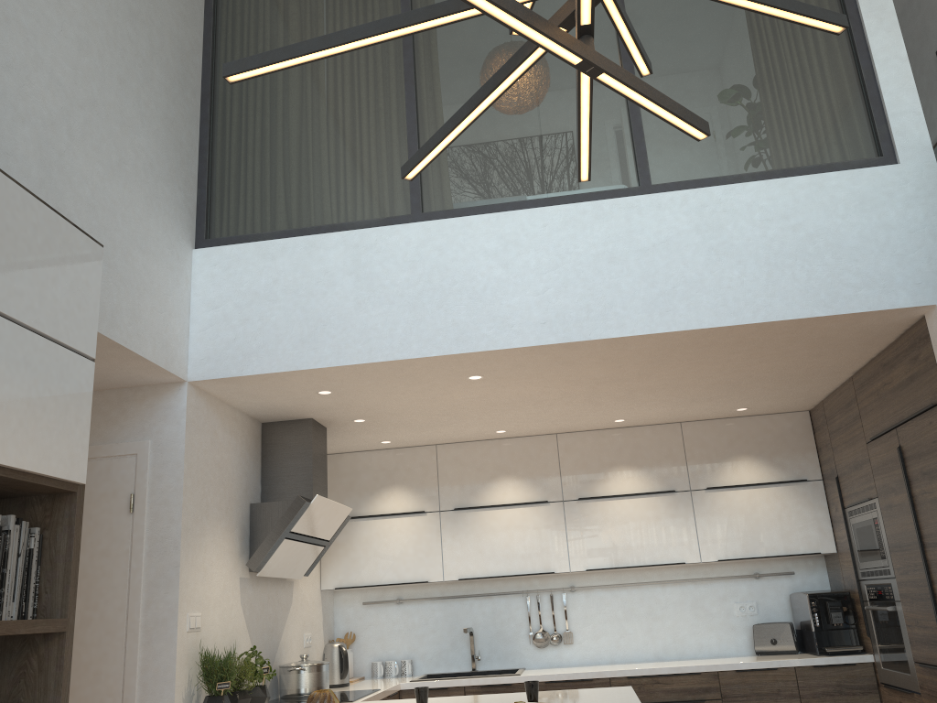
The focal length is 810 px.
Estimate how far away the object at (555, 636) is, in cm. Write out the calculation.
Edges: (550, 592), (550, 644)
Real size: about 36.1 cm
Size in pixels = 644 - 592 = 52 px
Distance = focal length * real size / size in pixels = 810 * 36.1 / 52 = 562.3 cm
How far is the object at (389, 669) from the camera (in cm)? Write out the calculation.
Edges: (371, 670), (412, 668)
Real size: about 28.8 cm
Size in pixels = sqrt((412 - 371)^2 + (670 - 668)^2) = 41 px
Distance = focal length * real size / size in pixels = 810 * 28.8 / 41 = 569.0 cm
